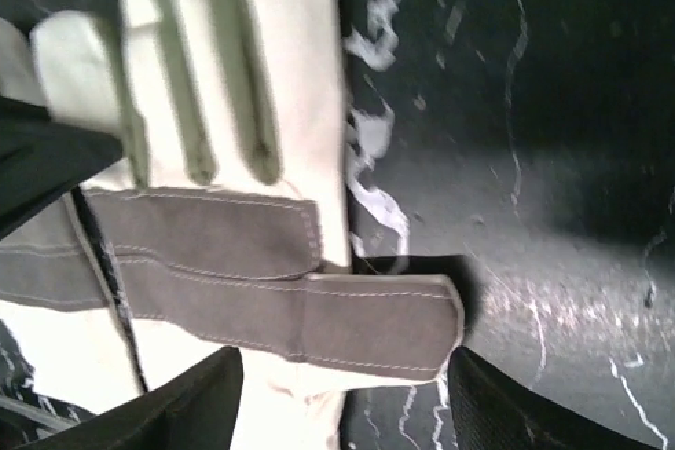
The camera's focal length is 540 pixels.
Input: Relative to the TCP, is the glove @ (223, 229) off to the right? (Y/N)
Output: N.
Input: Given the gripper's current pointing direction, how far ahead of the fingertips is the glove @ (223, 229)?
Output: 91 millimeters.
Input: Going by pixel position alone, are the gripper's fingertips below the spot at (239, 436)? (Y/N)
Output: N.
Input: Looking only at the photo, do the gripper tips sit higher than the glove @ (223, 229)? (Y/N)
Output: N.
